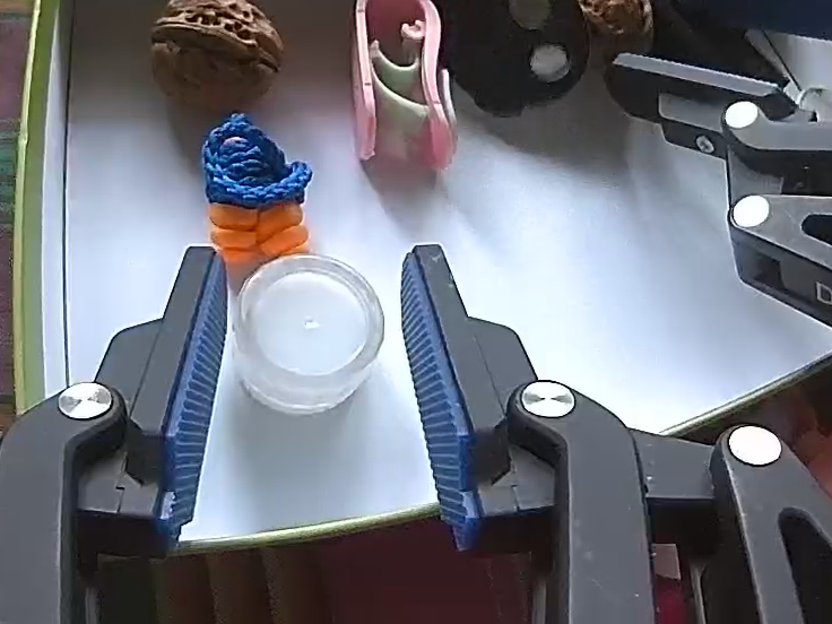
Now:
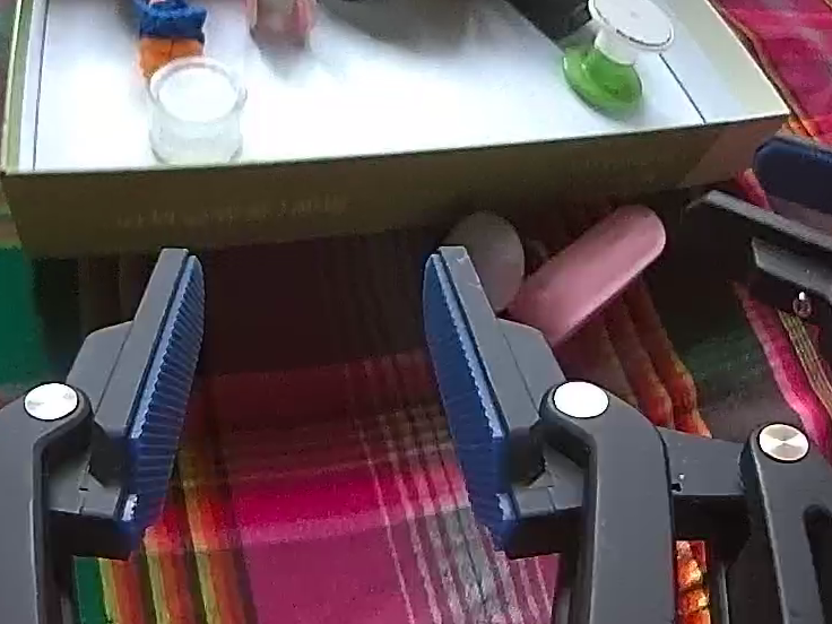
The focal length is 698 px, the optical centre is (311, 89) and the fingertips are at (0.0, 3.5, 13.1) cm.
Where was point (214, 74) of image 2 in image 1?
[330, 280]
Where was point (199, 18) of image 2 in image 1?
[301, 185]
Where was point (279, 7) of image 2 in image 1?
[402, 123]
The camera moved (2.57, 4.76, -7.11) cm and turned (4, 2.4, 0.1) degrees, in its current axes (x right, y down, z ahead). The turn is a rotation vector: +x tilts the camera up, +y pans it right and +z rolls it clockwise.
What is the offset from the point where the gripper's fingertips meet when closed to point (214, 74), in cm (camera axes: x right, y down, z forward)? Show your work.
Same point in image 1: (330, 280)
Lens distortion: small
Corrected for the turn = (330, 280) rotated by (-4, -2.4, -0.1) degrees = (301, 333)
Disparity in y = 333 - 74 = 259 px
Pixels from centre = 333 - 89 = 244 px
Depth = (focal length * move down - pixels from centre * move ahead) / disparity = (698 * 4.76 - 244 * (-7.11)) / 259 = (3322.48 - (-1734.84)) / 259 = 5057.32 / 259 = 19.5 cm
Right of the camera = (x - centre x) * depth / focal length = (214 - 311) * 19.5 / 698 = -2.7 cm
Down from the camera = (y - centre y) * depth / focal length = (74 - 89) * 19.5 / 698 = -0.4 cm
From the fingertips = (right, down, depth) - fingertips = (-2.7, -0.4, 19.5) - (0.0, 3.5, 13.1) = (-2.7, -3.9, 6.4) cm
Between the fingers? no
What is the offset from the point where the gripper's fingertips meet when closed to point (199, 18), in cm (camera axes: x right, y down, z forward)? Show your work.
Same point in image 1: (301, 185)
Lens distortion: small
Corrected for the turn = (301, 185) rotated by (-4, -2.4, -0.1) degrees = (272, 235)
Disparity in y = 235 - 18 = 217 px
Pixels from centre = 235 - 89 = 146 px
Depth = (focal length * move down - pixels from centre * move ahead) / disparity = (698 * 4.76 - 146 * (-7.11)) / 217 = (3322.48 - (-1038.06)) / 217 = 4360.54 / 217 = 20.1 cm
Right of the camera = (x - centre x) * depth / focal length = (199 - 311) * 20.1 / 698 = -3.2 cm
Down from the camera = (y - centre y) * depth / focal length = (18 - 89) * 20.1 / 698 = -2.0 cm
From the fingertips = (right, down, depth) - fingertips = (-3.2, -2.0, 20.1) - (0.0, 3.5, 13.1) = (-3.2, -5.5, 7.0) cm
Between the fingers? no
